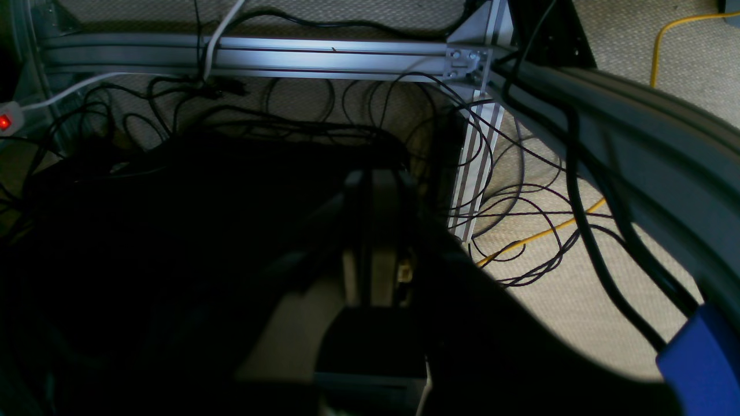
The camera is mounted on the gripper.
(1) is the spot at (390, 130) further away than 40 centimetres from cam
Return a boolean.
Solution: true
(2) Which is the far one, the spot at (645, 135) or the spot at (555, 235)?
Solution: the spot at (555, 235)
(3) In this picture, how far from the camera is the spot at (163, 132)?
Solution: 63.6 centimetres
